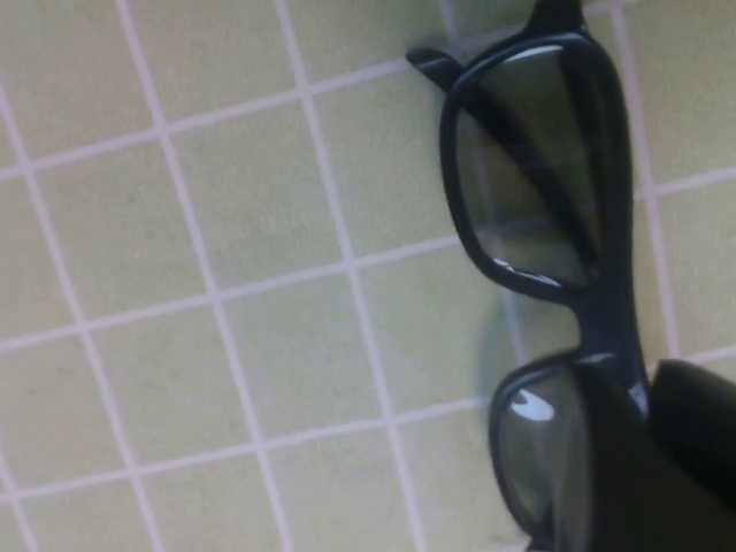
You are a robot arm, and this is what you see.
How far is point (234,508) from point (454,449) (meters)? 0.071 meters
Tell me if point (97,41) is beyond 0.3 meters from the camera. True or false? false
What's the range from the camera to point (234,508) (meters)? 0.219 meters
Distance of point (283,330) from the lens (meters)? 0.206 meters
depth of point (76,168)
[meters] 0.200 meters
